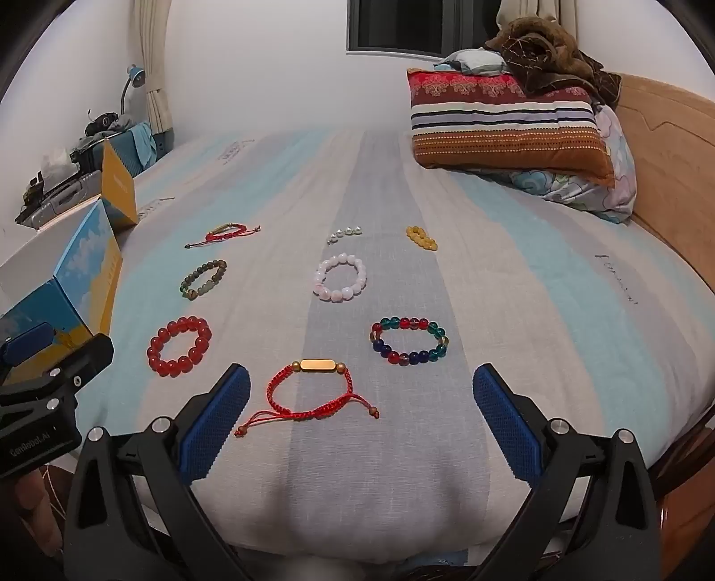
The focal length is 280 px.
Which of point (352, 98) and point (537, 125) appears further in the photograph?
point (352, 98)

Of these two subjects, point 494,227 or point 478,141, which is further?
point 478,141

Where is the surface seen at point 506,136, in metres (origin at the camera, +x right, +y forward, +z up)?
(0.408, 0.625, 0.448)

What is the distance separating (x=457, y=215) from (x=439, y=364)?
34.3cm

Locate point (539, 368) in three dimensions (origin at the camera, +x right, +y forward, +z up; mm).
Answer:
(167, 217, -74)

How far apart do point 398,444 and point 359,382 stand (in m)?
0.061

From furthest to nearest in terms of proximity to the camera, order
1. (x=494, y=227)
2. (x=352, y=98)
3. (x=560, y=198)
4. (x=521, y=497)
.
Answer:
(x=352, y=98) → (x=560, y=198) → (x=494, y=227) → (x=521, y=497)

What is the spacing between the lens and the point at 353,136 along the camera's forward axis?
0.999 metres

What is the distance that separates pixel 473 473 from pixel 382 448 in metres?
0.069

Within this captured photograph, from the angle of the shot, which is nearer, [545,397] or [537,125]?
[545,397]

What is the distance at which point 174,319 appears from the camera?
0.251 meters

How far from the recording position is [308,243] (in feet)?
1.222

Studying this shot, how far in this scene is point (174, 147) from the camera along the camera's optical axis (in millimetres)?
1097

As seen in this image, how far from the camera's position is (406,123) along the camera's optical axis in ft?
3.583

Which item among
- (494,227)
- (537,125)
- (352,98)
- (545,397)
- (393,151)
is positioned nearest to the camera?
(545,397)

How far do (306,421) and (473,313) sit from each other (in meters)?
0.197

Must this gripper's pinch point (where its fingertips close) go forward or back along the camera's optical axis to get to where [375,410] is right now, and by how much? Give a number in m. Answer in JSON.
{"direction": "forward", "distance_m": 0.063}

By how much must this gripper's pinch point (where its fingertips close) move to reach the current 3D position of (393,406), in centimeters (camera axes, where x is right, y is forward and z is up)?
(2.1, 6.8, -5.2)

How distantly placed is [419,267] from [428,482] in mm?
246

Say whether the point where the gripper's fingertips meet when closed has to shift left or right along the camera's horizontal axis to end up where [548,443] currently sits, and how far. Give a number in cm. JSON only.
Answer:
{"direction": "right", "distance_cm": 5.2}

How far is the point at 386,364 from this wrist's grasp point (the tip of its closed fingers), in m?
0.103

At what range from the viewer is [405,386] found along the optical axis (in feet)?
0.694

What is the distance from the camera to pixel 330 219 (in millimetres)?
438

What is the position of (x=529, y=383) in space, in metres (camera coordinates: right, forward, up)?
(0.148, 0.206, -0.083)

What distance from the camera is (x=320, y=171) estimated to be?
0.699m

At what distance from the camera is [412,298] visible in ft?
0.954

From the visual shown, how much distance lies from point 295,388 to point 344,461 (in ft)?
0.234
